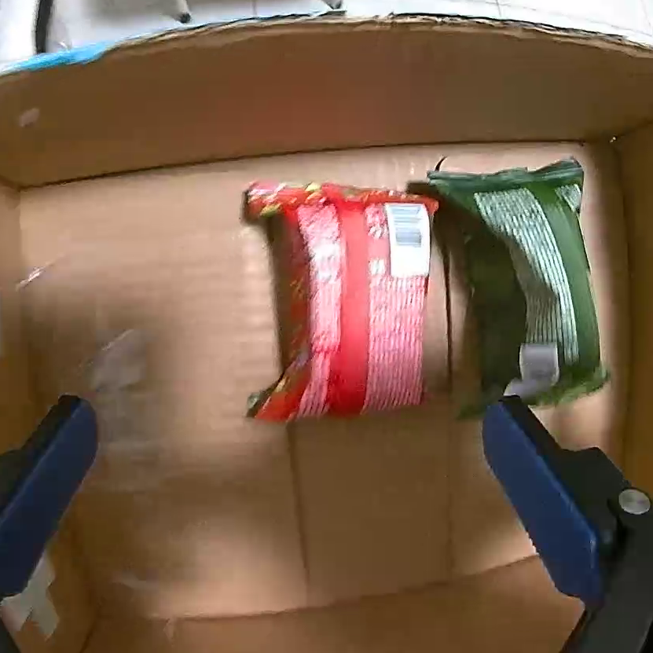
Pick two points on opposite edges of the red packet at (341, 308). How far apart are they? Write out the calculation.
Physical size ≈ 9.5 cm
Edge pixels: (341, 186), (341, 415)
Size in pixels = 415 - 186 = 229 px
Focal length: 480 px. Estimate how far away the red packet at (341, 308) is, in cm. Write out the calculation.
Depth = focal length * physical size / size in pixels = 480 * 9.5 / 229 = 19.9 cm
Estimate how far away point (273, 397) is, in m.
0.20
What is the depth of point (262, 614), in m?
0.21
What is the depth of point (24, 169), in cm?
17.8
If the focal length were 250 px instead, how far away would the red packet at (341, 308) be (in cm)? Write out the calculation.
Depth = focal length * physical size / size in pixels = 250 * 9.5 / 229 = 10.4 cm
